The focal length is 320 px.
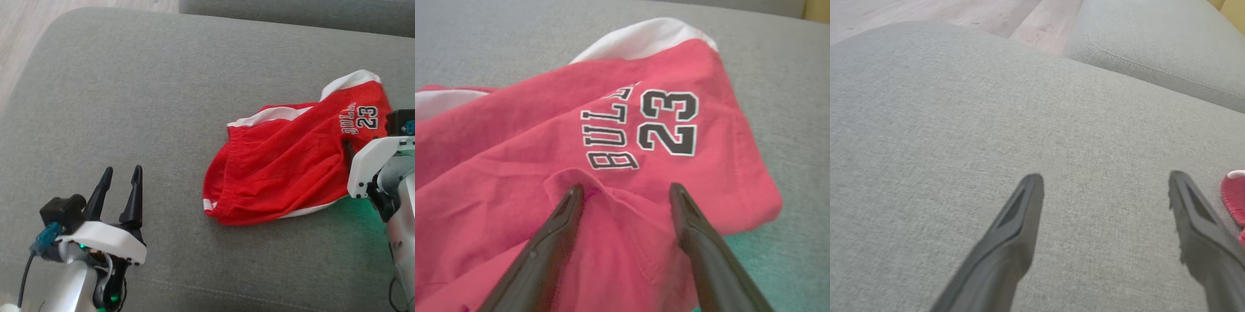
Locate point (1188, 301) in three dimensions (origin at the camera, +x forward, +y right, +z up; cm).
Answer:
(17.7, 9.0, -8.8)

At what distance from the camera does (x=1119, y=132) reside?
29.3 centimetres

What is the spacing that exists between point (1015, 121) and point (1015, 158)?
0.157ft

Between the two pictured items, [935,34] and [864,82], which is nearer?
[864,82]

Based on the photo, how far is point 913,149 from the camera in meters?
0.239

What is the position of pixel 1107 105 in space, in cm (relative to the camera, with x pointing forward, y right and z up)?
(33.1, 7.4, 5.4)

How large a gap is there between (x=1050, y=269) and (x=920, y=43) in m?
0.300

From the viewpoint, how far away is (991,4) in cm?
161.6

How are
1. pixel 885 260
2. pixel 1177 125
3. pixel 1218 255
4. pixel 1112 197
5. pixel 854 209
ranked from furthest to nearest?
pixel 1177 125, pixel 1112 197, pixel 854 209, pixel 885 260, pixel 1218 255

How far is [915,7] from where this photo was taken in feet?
4.514

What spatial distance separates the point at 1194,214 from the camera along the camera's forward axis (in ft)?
0.253

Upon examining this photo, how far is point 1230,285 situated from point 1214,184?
8.82 inches

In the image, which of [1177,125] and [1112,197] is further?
[1177,125]

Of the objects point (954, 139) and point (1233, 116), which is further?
point (1233, 116)

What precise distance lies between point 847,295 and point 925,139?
11.4 centimetres

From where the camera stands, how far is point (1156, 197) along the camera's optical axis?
23.4cm

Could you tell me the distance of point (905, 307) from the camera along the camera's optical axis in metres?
0.164

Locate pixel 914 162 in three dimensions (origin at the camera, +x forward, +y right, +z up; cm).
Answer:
(23.0, -7.9, -0.5)

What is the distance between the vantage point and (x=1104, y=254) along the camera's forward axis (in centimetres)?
19.4

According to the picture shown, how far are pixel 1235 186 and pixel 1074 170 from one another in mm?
130

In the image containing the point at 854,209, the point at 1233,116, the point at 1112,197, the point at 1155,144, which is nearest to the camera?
the point at 854,209

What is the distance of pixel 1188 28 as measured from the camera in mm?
714

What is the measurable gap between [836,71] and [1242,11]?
4.482 feet
